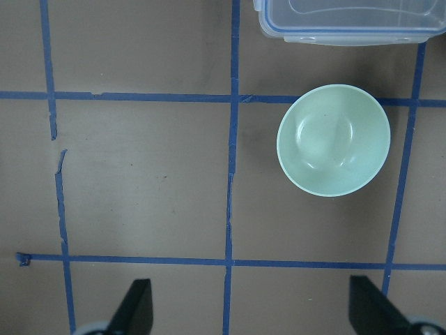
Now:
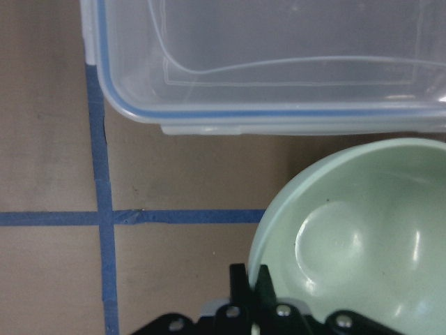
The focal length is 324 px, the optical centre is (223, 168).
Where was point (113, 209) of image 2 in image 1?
[239, 93]
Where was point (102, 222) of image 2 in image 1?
[232, 101]
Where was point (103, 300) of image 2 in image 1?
[229, 145]
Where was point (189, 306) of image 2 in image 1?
[273, 150]
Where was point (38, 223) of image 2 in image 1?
[200, 100]
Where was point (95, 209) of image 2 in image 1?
[230, 93]
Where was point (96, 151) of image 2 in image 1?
[233, 62]
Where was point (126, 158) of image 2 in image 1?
[247, 66]
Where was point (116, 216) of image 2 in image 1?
[239, 98]
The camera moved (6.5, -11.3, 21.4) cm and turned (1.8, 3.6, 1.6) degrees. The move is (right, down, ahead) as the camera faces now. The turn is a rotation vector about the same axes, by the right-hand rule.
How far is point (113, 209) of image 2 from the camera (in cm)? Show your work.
In image 1: (239, 93)
Lens distortion: small
Corrected for the turn = (239, 93) rotated by (-1.8, -3.6, -1.6) degrees = (217, 104)
Shift in y = 104 - 209 = -105 px
Pixels from centre = 104 - 168 = -64 px
Depth = (focal length * move down - pixels from centre * move ahead) / shift = (324 * (-11.3) - (-64) * 21.4) / (-105) = (-3661.2 - (-1369.6)) / (-105) = -2291.6 / (-105) = 21.8 cm
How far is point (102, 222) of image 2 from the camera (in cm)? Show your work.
In image 1: (232, 101)
Lens distortion: small
Corrected for the turn = (232, 101) rotated by (-1.8, -3.6, -1.6) degrees = (210, 112)
Shift in y = 112 - 222 = -110 px
Pixels from centre = 112 - 168 = -56 px
Depth = (focal length * move down - pixels from centre * move ahead) / shift = (324 * (-11.3) - (-56) * 21.4) / (-110) = (-3661.2 - (-1198.4)) / (-110) = -2462.8 / (-110) = 22.4 cm
